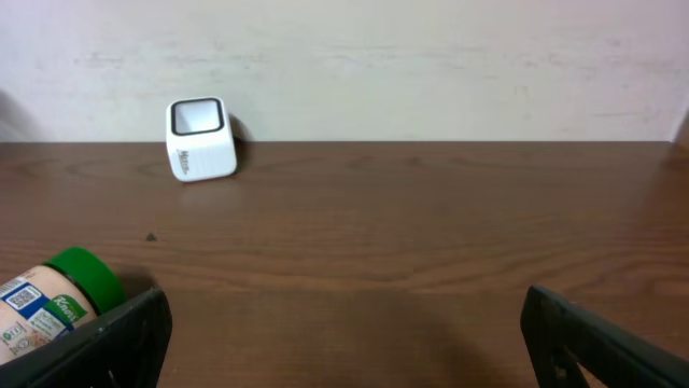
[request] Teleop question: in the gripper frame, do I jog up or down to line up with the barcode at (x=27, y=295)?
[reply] down
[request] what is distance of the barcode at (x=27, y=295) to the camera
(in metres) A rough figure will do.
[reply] 0.23
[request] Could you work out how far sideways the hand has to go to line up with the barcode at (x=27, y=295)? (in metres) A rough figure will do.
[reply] 0.21 to the left
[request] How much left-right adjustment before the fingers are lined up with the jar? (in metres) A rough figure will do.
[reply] 0.19 to the left
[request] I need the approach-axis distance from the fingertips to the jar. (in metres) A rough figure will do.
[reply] 0.12
